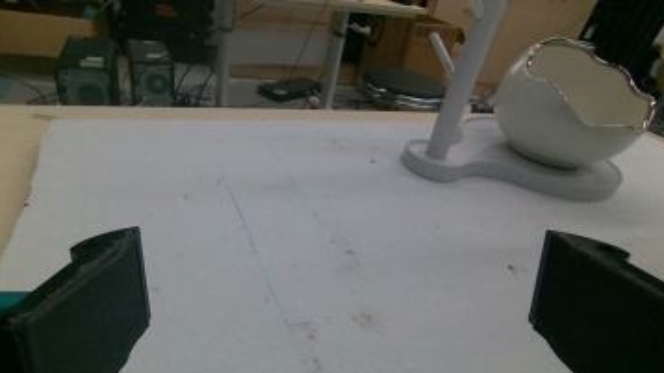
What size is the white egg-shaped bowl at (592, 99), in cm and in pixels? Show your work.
Physical size ≈ 12.8 cm
Opposite edges: (518, 58), (615, 155)
Apparent size = √((615 - 518)² + (155 - 58)²) = 137 px
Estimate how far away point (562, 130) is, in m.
0.364
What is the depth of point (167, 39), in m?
2.491
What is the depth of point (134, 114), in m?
0.417
